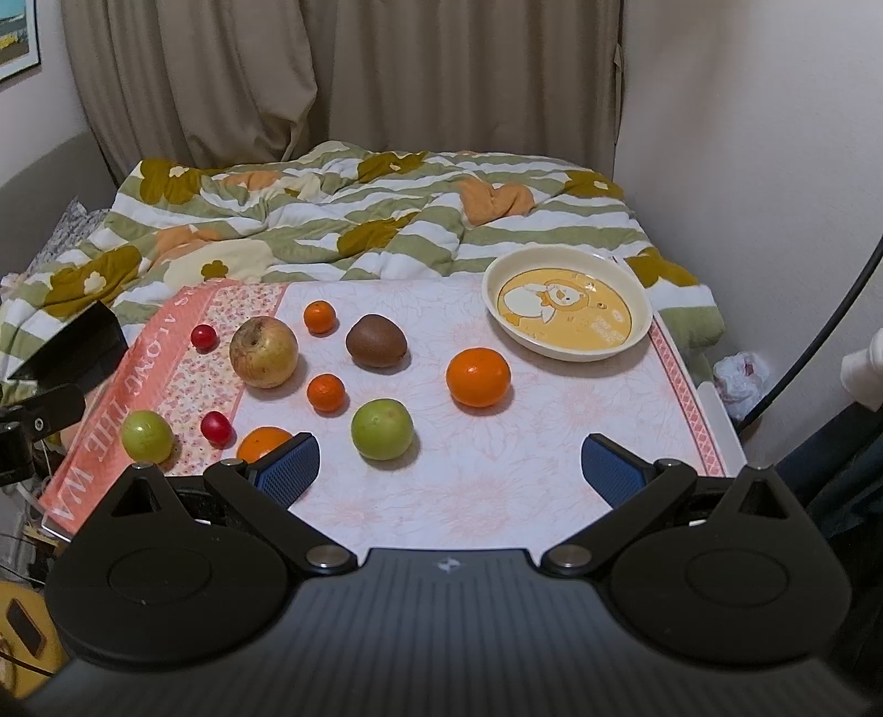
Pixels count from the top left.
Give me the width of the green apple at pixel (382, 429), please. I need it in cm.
5.1 centimetres

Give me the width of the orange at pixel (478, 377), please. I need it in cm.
5.9 centimetres

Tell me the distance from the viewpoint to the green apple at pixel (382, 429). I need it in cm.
31.8 centimetres

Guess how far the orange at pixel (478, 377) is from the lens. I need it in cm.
36.3 centimetres

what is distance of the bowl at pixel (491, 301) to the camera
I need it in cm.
45.5 centimetres

